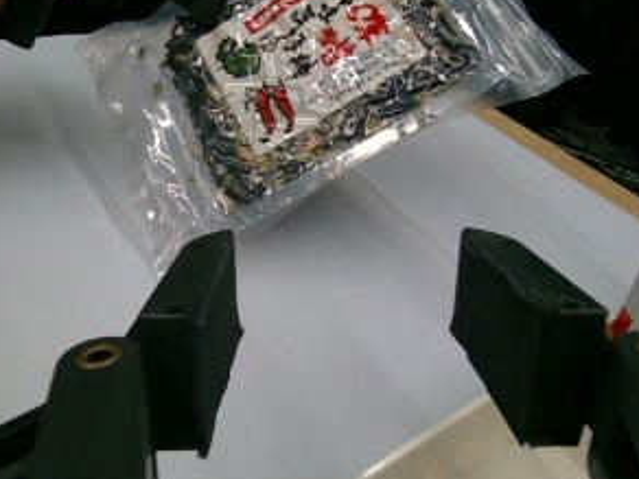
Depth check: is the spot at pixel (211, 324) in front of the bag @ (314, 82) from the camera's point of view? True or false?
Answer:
True
